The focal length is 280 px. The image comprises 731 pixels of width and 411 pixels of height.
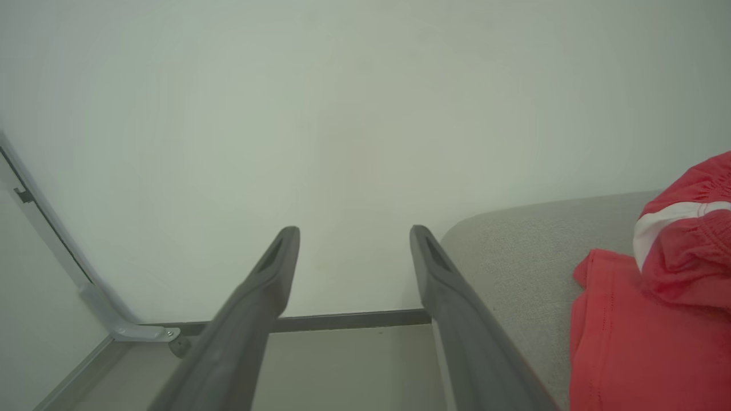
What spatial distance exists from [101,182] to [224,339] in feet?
2.565

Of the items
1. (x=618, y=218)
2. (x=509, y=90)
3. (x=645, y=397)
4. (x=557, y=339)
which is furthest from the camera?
(x=509, y=90)

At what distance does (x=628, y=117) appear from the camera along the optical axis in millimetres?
436

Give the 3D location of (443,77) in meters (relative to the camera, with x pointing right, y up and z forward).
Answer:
(0.123, 0.238, 0.441)

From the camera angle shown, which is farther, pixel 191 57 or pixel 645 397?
pixel 191 57

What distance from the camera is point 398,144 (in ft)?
1.644

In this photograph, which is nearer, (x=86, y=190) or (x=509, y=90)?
(x=509, y=90)

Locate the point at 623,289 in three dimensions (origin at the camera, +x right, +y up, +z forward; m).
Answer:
(0.210, -0.051, 0.218)

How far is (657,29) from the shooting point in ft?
1.218

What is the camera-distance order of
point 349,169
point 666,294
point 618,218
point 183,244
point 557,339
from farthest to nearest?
point 183,244 → point 349,169 → point 618,218 → point 557,339 → point 666,294

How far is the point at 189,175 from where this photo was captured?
572 mm

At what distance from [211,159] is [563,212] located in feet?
2.064

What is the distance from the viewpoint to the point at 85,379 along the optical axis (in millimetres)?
692

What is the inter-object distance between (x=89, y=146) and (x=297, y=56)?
49.8 cm

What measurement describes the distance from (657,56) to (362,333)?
78.2 centimetres

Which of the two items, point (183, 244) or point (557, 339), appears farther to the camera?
point (183, 244)

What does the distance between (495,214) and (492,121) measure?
157 millimetres

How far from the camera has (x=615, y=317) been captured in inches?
8.09

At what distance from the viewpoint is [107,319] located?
751mm

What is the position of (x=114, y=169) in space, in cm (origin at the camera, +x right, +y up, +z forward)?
(-54.3, 12.3, 58.1)

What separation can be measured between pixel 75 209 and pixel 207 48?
0.546m

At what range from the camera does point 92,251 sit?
27.69 inches

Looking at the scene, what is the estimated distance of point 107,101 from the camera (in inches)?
19.96
